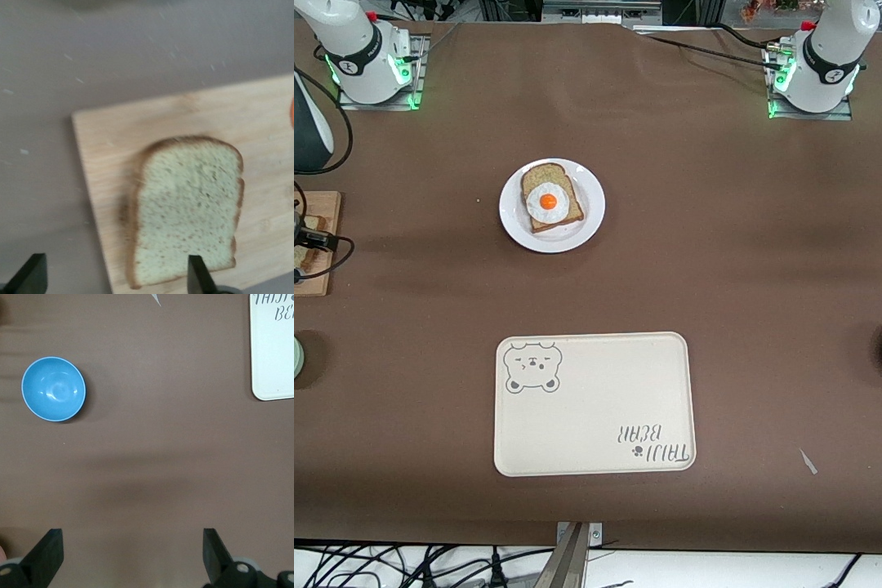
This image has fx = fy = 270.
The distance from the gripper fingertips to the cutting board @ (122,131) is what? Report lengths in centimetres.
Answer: roughly 10.7 centimeters
